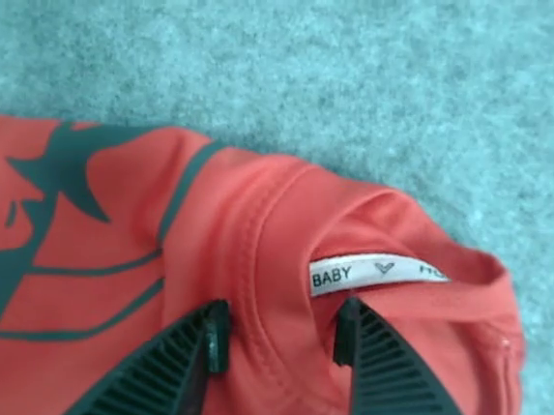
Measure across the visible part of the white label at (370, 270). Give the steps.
Real size ≈ 3.4 cm
Edges: (309, 278), (429, 264)
Size in the image = √((429 - 309)² + (278 - 264)²) = 121 px
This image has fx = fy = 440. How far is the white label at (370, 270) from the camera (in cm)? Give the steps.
Distance from the camera = focal length · real size / size in the image = 440 · 3.4 / 121 = 12.4 cm
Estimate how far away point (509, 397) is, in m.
0.118
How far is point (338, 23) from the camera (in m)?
0.147
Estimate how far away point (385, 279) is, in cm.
12.3
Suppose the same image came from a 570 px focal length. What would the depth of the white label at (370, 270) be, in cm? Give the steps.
Distance from the camera = focal length · real size / size in the image = 570 · 3.4 / 121 = 16.0 cm
